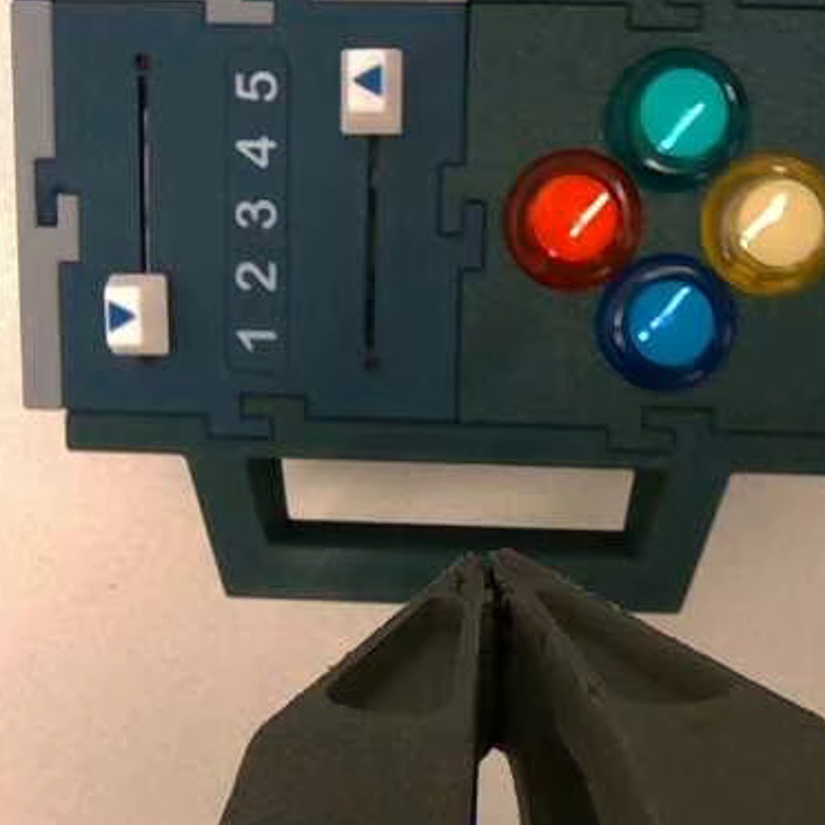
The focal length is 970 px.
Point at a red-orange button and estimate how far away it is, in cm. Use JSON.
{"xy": [571, 222], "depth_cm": 22.5}
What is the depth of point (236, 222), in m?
0.237
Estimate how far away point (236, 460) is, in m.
0.246
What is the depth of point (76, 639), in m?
0.350
